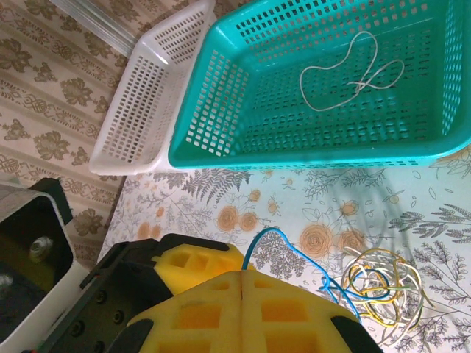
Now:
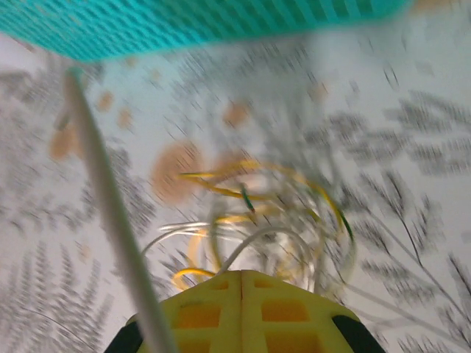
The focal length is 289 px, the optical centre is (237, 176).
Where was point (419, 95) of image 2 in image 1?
[448, 204]
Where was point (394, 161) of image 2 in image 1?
[440, 237]
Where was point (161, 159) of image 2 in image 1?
[304, 233]
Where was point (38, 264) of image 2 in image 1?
hidden
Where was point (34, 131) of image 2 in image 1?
[201, 211]
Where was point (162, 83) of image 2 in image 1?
[295, 187]
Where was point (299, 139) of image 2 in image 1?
[388, 224]
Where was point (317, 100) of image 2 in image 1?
[395, 204]
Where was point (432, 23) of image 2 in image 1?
[450, 168]
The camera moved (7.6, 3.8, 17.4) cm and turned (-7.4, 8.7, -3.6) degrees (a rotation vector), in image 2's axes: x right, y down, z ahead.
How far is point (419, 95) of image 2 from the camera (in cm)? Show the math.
Match in image 1: (448, 204)
Lens distortion: small
Without the rotation = (448, 204) rotated by (7.4, -8.7, 3.6) degrees = (385, 176)
Parallax in y = 176 - 95 = 81 px
Pixels from centre = 176 - 176 = 0 px
Depth = (focal length * move down - pixels from centre * move ahead) / parallax = (289 * 3.8 - 0 * 17.4) / 81 = (1098.2 - 0) / 81 = 1098.2 / 81 = 13.6 cm
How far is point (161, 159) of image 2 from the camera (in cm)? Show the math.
Match in image 1: (304, 233)
Lens distortion: small
Without the rotation = (304, 233) rotated by (7.4, -8.7, 3.6) degrees = (256, 197)
Parallax in x = 256 - 161 = 95 px
Pixels from centre = 256 - 237 = 19 px
Depth = (focal length * move right - pixels from centre * move ahead) / parallax = (289 * 7.6 - 19 * 17.4) / 95 = (2196.4 - 330.6) / 95 = 1865.8 / 95 = 19.6 cm
